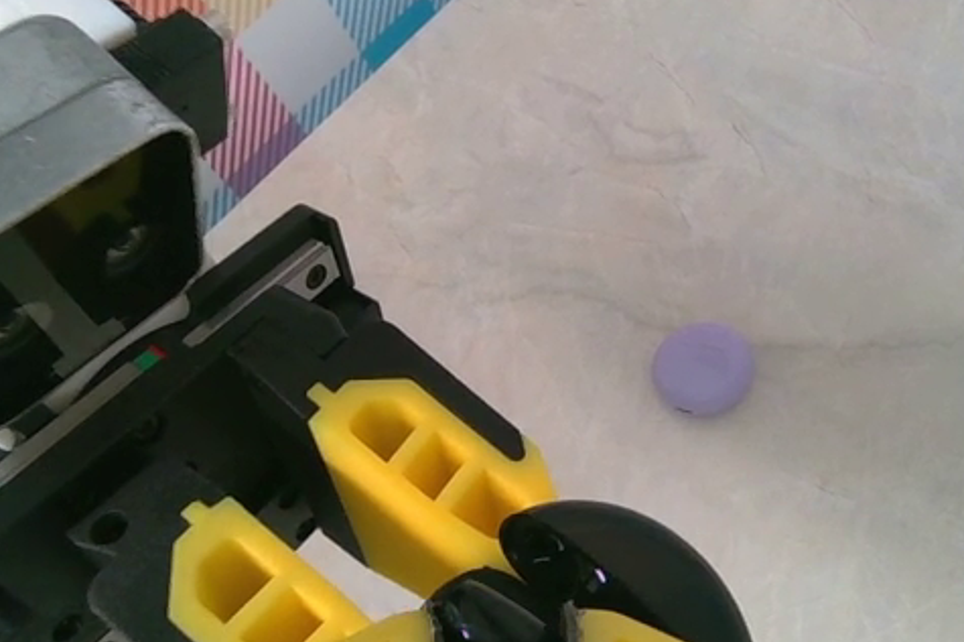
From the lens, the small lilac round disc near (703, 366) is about 0.399 metres away.
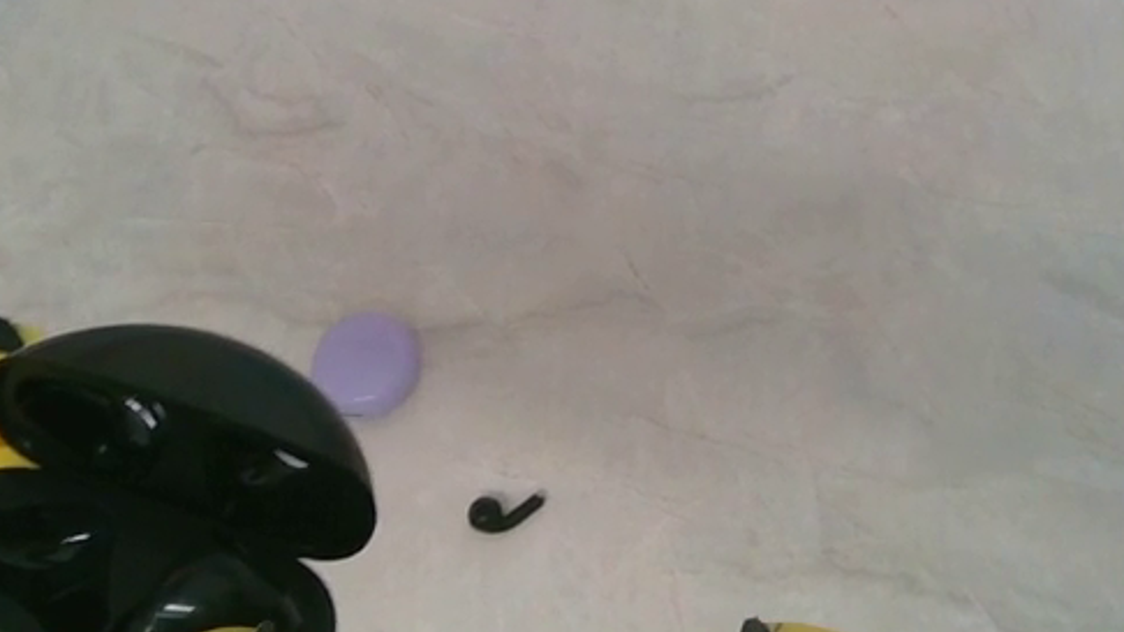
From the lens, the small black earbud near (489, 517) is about 0.386 metres away.
